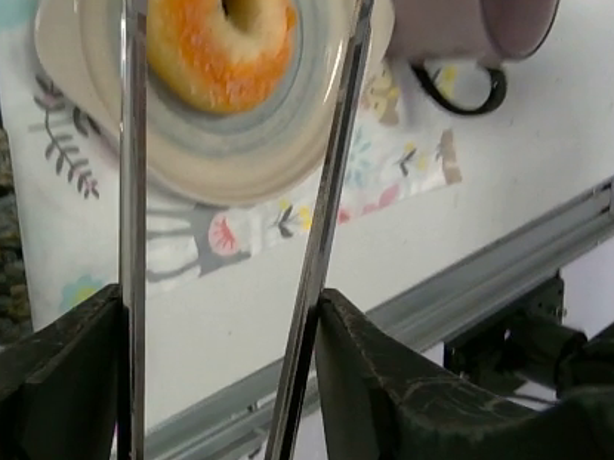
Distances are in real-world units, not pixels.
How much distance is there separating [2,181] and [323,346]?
7.48 inches

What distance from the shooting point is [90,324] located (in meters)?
0.11

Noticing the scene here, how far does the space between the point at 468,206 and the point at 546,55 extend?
0.16 meters

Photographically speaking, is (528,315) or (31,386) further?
(528,315)

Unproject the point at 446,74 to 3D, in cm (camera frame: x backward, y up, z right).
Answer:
(-45.5, 11.8, 10.4)

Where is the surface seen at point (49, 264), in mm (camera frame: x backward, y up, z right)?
(-272, -17, -126)

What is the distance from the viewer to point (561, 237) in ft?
2.18

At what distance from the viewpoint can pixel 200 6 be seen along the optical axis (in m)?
0.26

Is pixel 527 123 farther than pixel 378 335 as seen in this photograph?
Yes

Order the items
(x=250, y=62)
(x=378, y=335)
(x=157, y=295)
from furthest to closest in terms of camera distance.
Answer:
1. (x=157, y=295)
2. (x=250, y=62)
3. (x=378, y=335)

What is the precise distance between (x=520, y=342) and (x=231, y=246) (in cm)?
34.9

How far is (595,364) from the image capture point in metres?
0.51

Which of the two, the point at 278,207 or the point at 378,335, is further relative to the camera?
the point at 278,207

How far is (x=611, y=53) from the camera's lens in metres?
0.64

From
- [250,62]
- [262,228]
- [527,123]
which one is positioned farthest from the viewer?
[527,123]

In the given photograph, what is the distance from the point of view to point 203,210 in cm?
32.8

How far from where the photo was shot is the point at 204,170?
1.034 ft

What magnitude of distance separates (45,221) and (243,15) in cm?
13.9

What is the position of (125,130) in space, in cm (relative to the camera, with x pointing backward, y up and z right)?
(-27.6, 4.8, -8.9)

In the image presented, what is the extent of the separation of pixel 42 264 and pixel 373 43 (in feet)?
0.78

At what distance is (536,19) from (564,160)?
26.6 centimetres

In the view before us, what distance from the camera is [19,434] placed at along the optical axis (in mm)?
71

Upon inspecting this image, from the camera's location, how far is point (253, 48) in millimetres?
281
